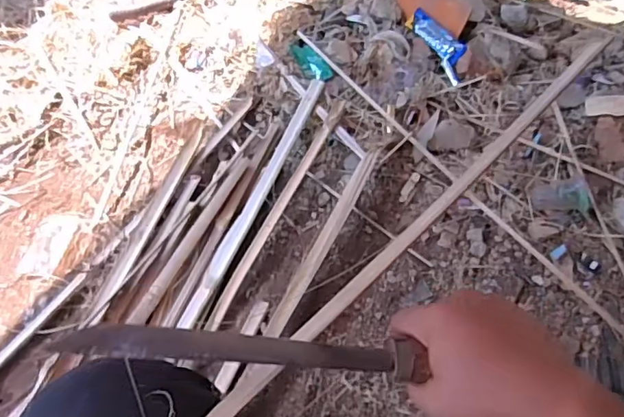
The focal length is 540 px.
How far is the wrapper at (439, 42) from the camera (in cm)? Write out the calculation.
Edges: (413, 16), (459, 80)
Physical size ≈ 16.4 cm
Size in the image = √((459 − 413)² + (80 − 16)²) = 79 px
Distance = focal length × physical size ÷ size in the image = 540 × 16.4 ÷ 79 = 112.1 cm
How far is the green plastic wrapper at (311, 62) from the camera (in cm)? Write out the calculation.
Edges: (292, 44), (327, 80)
Physical size ≈ 10.5 cm
Size in the image = √((327 − 292)² + (80 − 44)²) = 50 px
Distance = focal length × physical size ÷ size in the image = 540 × 10.5 ÷ 50 = 113.4 cm
